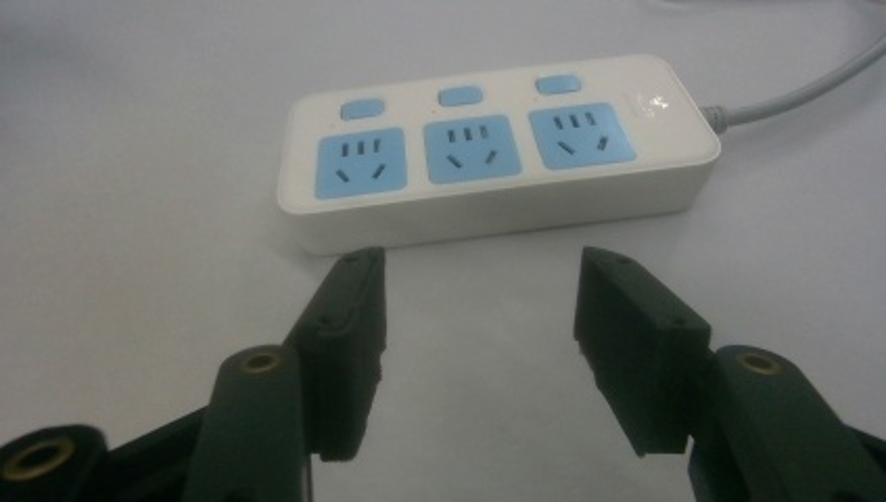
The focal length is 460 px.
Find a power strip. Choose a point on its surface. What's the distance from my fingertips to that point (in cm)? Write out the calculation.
Where the fingertips would meet: pixel (478, 277), depth ≈ 11.2 cm
Power strip: pixel (525, 149), depth ≈ 17.1 cm
Ahead = object depth − fingertip depth = 17.1 − 11.2 = 5.9 cm
Right of the fingertips ≈ 2.3 cm
Down from the fingertips ≈ -4.5 cm
Distance = √(ahead² + right² + down²) = √(5.9² + 2.3² + (-4.5)²) = 7.8 cm
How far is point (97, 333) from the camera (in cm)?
17.4
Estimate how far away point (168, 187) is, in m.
0.217
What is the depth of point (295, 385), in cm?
6.3
